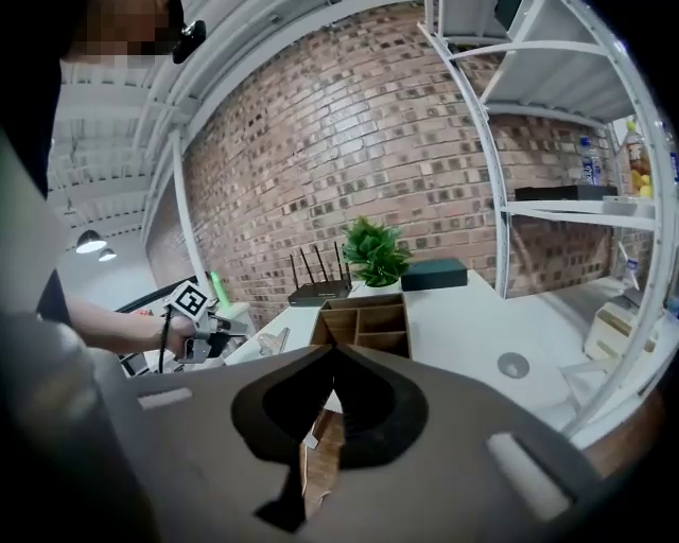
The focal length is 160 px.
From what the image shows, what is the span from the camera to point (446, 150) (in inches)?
18.73

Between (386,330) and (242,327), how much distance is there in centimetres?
33.5

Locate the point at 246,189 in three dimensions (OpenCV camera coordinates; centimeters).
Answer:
(-59.0, -50.5, 89.9)

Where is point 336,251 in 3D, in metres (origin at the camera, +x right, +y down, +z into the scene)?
(-0.004, -0.070, 0.730)

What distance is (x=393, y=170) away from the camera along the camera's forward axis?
1.917 ft

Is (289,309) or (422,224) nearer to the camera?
(422,224)

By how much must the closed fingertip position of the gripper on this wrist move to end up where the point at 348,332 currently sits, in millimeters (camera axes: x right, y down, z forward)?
(32, 97, 245)

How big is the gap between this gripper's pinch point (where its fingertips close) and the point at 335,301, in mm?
291

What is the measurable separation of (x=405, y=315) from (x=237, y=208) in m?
1.199

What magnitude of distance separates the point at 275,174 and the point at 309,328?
0.818m

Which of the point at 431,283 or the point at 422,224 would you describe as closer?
the point at 431,283

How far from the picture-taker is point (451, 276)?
485 mm

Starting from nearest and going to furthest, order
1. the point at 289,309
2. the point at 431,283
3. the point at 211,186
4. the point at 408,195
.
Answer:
the point at 431,283
the point at 408,195
the point at 289,309
the point at 211,186

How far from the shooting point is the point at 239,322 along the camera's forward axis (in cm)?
33.9

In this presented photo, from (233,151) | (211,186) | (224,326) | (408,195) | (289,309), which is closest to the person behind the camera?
(224,326)

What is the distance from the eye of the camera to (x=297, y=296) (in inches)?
26.56

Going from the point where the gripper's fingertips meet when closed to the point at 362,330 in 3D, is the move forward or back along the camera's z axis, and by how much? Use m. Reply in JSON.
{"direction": "forward", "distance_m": 0.210}

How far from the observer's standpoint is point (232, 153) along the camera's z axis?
0.860 m

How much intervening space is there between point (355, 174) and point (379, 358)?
730 mm

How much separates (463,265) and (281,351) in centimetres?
65.5

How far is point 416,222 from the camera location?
0.614 meters

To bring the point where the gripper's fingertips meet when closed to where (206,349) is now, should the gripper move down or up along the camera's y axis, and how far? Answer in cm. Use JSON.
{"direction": "down", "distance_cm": 11.7}

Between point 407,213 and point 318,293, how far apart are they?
496mm

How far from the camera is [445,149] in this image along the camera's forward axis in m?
0.476

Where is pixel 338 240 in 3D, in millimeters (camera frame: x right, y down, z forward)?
(6, -132, 775)

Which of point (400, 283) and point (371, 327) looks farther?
point (400, 283)

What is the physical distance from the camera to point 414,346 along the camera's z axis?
12.51 inches
